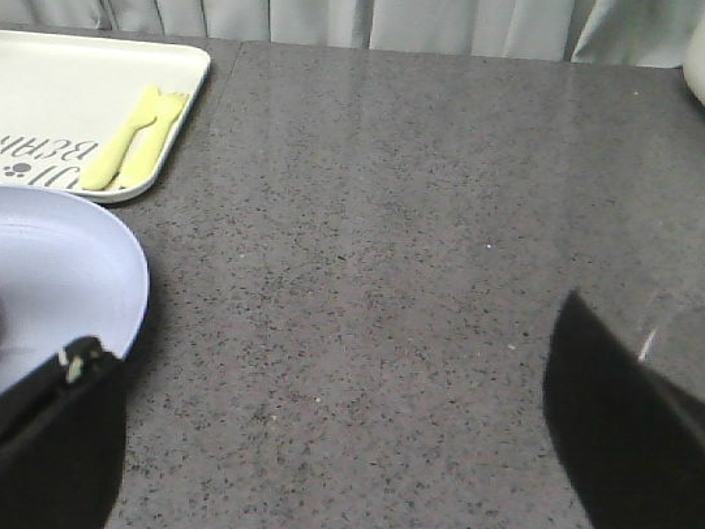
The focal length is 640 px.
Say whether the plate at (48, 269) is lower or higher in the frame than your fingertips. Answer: Higher.
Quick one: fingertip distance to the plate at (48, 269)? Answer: 34.0 cm.
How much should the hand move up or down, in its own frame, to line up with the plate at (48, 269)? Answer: 11.3 cm down.
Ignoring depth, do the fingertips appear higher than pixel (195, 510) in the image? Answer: Yes.
